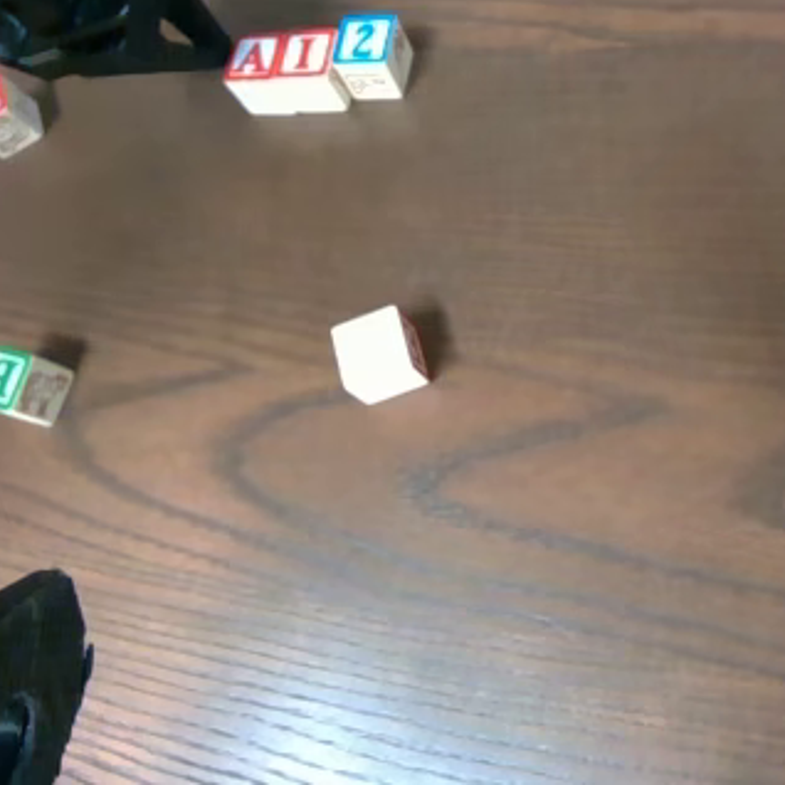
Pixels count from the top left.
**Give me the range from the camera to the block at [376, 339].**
It's 341 mm away.

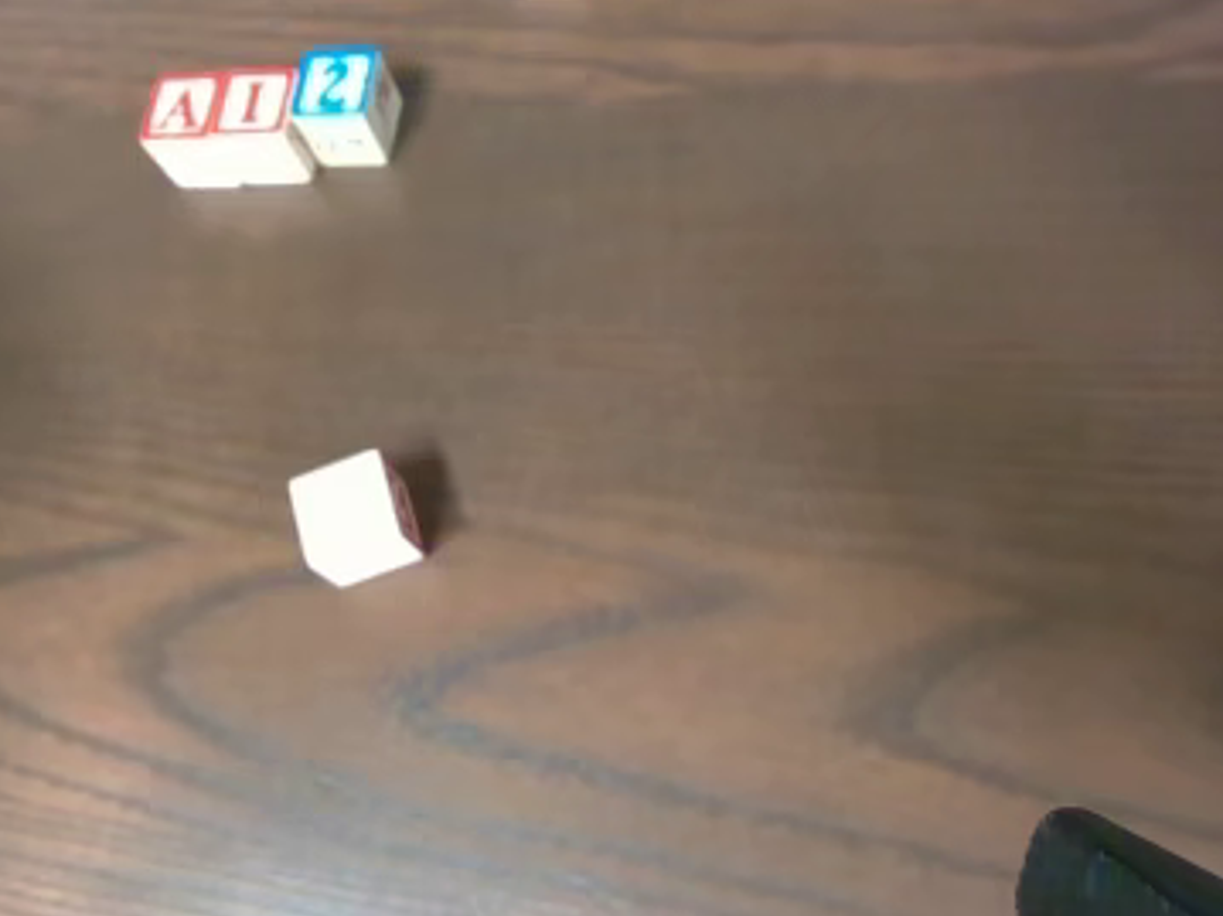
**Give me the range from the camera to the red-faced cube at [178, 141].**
It's 411 mm away.

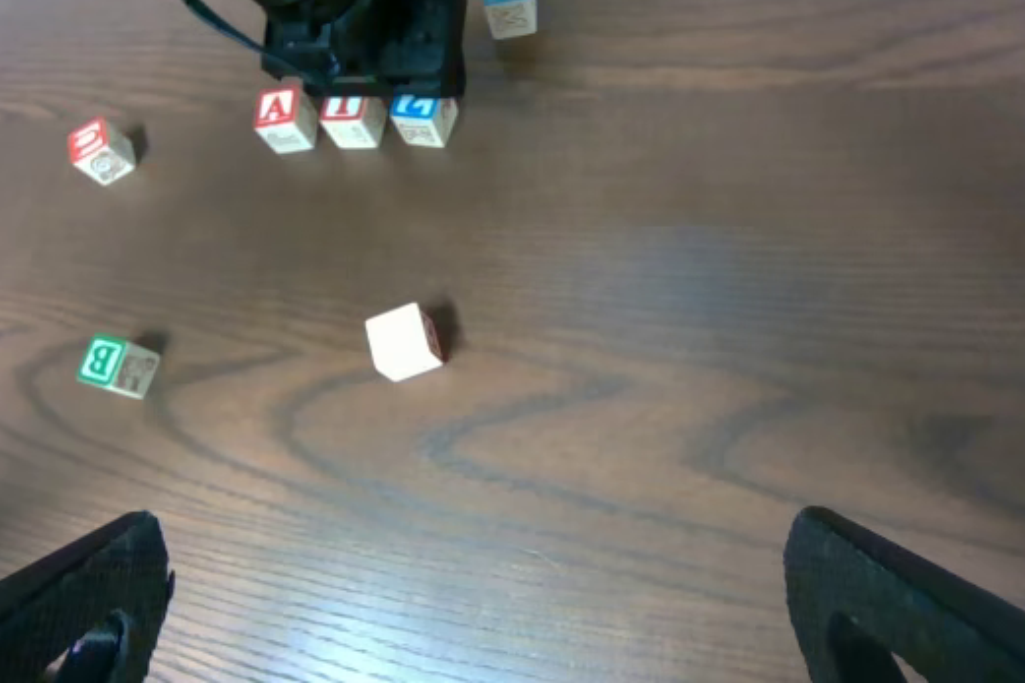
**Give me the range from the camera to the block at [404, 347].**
It's 340 mm away.

